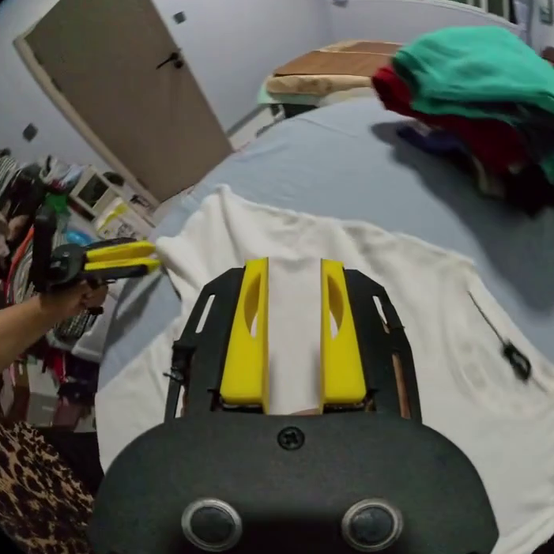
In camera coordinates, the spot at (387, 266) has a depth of 24 centimetres.
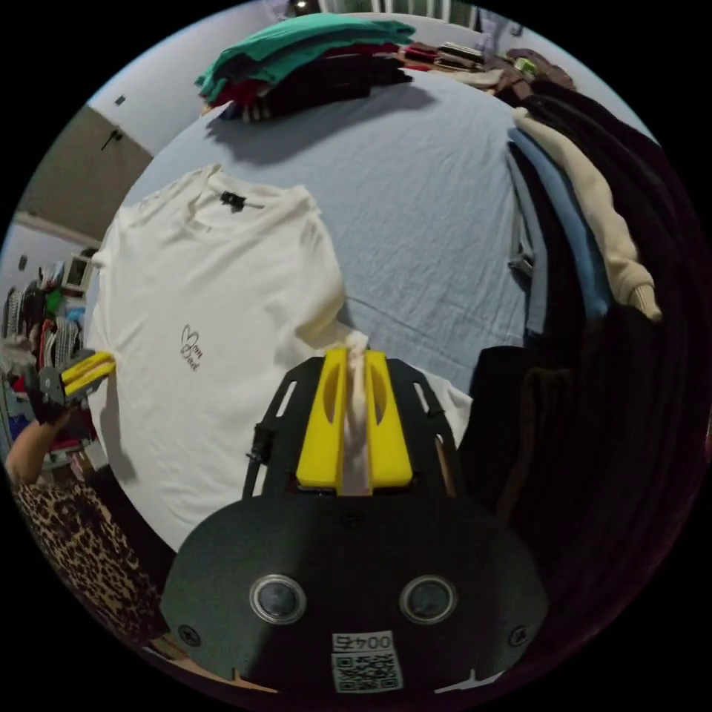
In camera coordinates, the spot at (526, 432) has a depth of 11 centimetres.
